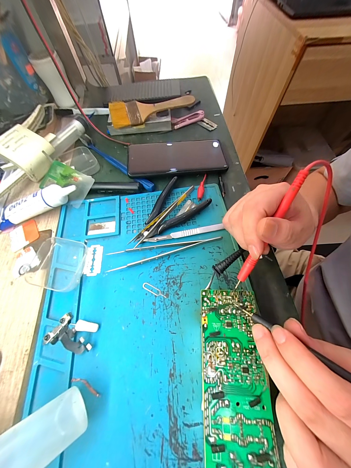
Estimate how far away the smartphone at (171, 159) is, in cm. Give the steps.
Opposite edges: (127, 161), (225, 156)
Real span parallel to the image plane: about 16.5 cm
Span in pixels = sqrt((225 - 127)^2 + (161 - 156)^2) = 98 px
Focal length: about 170 px
Depth = focal length * real span / span in pixels = 170 * 16.5 / 98 = 28.6 cm
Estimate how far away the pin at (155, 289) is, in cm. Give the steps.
Opposite edges: (142, 283), (165, 298)
Real span parallel to the image plane: about 3.3 cm
Span in pixels = sqrt((165 - 142)^2 + (298 - 283)^2) = 27 px
Depth = focal length * real span / span in pixels = 170 * 3.3 / 27 = 20.8 cm
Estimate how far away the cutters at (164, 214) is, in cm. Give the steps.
Opposite edges: (134, 245), (194, 188)
Real span parallel to the image plane: about 12.2 cm
Span in pixels = sqrt((194 - 134)^2 + (245 - 188)^2) = 83 px
Depth = focal length * real span / span in pixels = 170 * 12.2 / 83 = 25.0 cm
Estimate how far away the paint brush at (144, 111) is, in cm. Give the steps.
Opposite edges: (108, 110), (194, 103)
Real span parallel to the image plane: about 16.7 cm
Span in pixels = sqrt((194 - 108)^2 + (110 - 103)^2) = 86 px
Depth = focal length * real span / span in pixels = 170 * 16.7 / 86 = 33.0 cm
